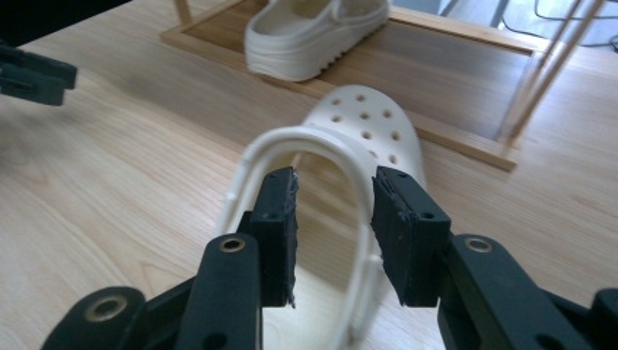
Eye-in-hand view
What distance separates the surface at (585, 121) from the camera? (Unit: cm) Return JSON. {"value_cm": 30.7}
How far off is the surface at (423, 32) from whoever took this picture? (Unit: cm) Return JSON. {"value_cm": 42.5}
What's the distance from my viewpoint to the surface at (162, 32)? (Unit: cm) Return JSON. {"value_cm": 44.6}
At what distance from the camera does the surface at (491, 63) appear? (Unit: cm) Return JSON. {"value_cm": 37.1}
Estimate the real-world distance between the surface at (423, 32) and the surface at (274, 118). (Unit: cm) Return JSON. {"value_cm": 25.1}
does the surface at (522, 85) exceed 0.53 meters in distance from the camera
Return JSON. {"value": false}
